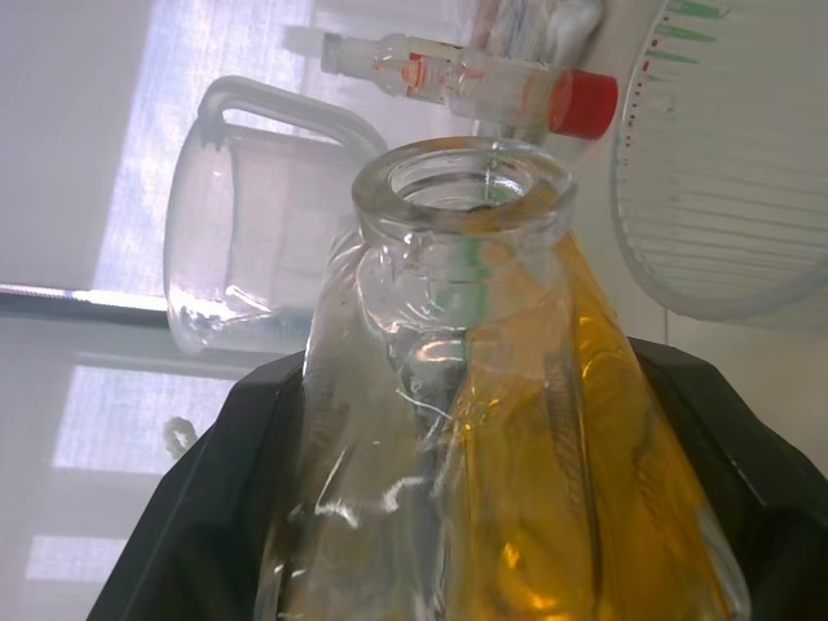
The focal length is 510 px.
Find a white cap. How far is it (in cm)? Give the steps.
Location: (349, 57)
Edge pixels: (345, 74), (352, 37)
Apparent size = sqrt((352 - 345)**2 + (74 - 37)**2) = 38 px
Real size ~ 3.9 cm
Distance = focal length * real size / apparent size = 510 * 3.9 / 38 = 52.3 cm
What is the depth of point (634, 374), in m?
0.073
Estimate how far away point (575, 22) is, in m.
0.322
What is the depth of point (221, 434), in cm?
6.7
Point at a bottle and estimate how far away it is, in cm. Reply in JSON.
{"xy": [519, 93], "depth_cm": 31.1}
